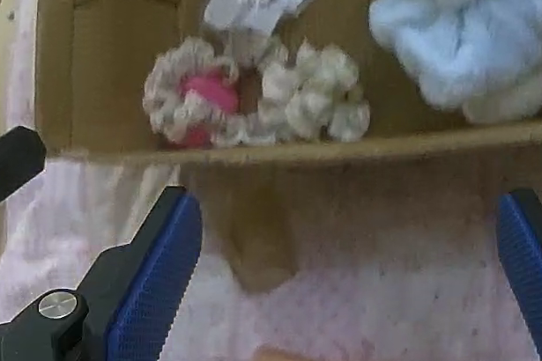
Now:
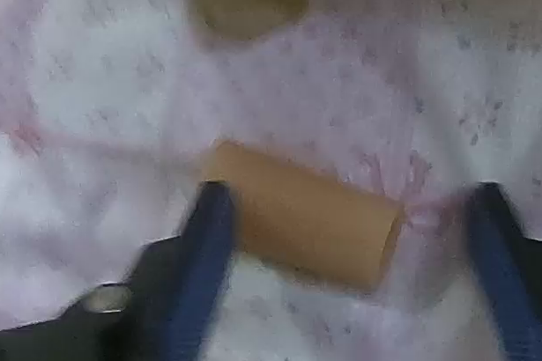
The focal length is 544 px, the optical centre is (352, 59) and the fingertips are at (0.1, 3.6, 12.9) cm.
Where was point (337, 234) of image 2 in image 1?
out of view
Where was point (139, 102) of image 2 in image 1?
[212, 331]
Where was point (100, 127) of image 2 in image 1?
[192, 348]
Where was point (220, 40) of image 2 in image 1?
[252, 292]
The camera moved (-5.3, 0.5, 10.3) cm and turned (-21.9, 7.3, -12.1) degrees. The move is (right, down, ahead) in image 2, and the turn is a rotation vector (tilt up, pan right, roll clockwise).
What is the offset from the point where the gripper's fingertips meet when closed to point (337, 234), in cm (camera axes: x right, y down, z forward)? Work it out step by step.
Same point in image 1: out of view, so can't triangulate
Depth by eye ≈ 11.4 cm
Right of the camera = (x − centre x) × depth / focal length = (337 − 352) × 11.4 / 544 = -0.3 cm
Down from the camera = (y − centre y) × depth / focal length = (234 − 59) × 11.4 / 544 = 3.7 cm
From the fingertips = (right, down, depth) − fingertips = (-0.3, 3.7, 11.4) − (0.1, 3.6, 12.9) = (-0.4, 0.1, -1.5) cm
Would the fingertips close on that exact spot? yes
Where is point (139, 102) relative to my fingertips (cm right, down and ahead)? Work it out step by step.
Same point in image 1: (212, 331)
Lens distortion: too large to triangulate
Depth by eye ≈ 15.1 cm
Right of the camera ≈ -6.3 cm
Down from the camera ≈ 1.3 cm
From the fingertips = (right, down, depth) − fingertips = (-6.3, 1.3, 15.1) − (0.1, 3.6, 12.9) = (-6.4, -2.3, 2.2) cm
Would the fingertips close on that exact spot? no
